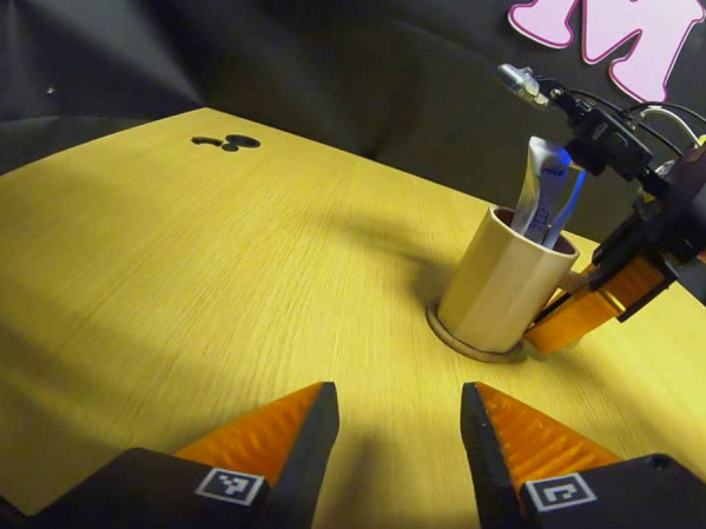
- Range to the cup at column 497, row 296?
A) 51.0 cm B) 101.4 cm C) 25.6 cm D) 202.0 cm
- C
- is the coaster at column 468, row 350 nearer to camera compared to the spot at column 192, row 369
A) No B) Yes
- A
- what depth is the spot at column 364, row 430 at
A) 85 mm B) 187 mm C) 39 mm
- B
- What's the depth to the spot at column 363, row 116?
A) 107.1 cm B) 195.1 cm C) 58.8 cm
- C
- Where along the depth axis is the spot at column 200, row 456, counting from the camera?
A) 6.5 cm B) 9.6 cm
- B
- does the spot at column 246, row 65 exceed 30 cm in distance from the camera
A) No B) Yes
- B
